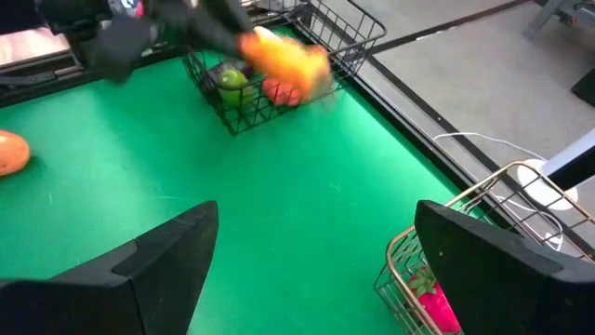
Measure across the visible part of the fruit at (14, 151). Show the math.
True size ~ 4.7 cm
Edges: (14, 134), (14, 171)
Apparent size = 171 - 134 = 37 px
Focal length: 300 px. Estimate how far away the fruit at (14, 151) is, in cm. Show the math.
Distance from the camera = focal length * true size / apparent size = 300 * 4.7 / 37 = 38.1 cm
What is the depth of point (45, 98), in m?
0.466
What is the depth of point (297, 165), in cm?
44.7
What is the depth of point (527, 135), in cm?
178.9
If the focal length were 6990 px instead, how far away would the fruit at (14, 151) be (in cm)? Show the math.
Distance from the camera = focal length * true size / apparent size = 6990 * 4.7 / 37 = 887.9 cm
